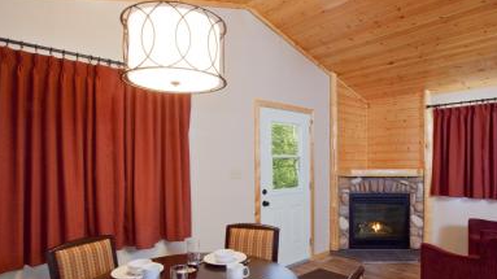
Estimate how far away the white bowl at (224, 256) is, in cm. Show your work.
Edge pixels: (213, 257), (236, 257)
Physical span ~ 14.0 cm
Span in the image = 236 - 213 = 23 px
Focal length ~ 330 px
Distance = focal length * physical span / span in the image = 330 * 14.0 / 23 = 200.9 cm
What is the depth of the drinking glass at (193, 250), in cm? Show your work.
Edge pixels: (192, 237), (194, 266)
Physical span ~ 16.9 cm
Span in the image = sqrt((194 - 192)**2 + (266 - 237)**2) = 29 px
Distance = focal length * physical span / span in the image = 330 * 16.9 / 29 = 192.3 cm
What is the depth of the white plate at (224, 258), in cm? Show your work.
Edge pixels: (202, 259), (247, 256)
Physical span ~ 28.1 cm
Span in the image = sqrt((247 - 202)**2 + (259 - 256)**2) = 45 px
Distance = focal length * physical span / span in the image = 330 * 28.1 / 45 = 206.1 cm
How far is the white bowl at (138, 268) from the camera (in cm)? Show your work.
Edge pixels: (127, 263), (152, 262)
Physical span ~ 13.6 cm
Span in the image = sqrt((152 - 127)**2 + (263 - 262)**2) = 25 px
Distance = focal length * physical span / span in the image = 330 * 13.6 / 25 = 179.5 cm
